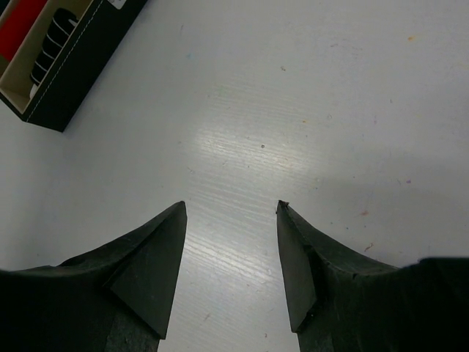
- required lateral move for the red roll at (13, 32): Left.
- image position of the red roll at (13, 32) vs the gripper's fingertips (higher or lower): Higher.
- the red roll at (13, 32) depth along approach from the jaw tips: 25.6 cm.
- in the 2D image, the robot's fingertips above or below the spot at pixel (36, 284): Above.
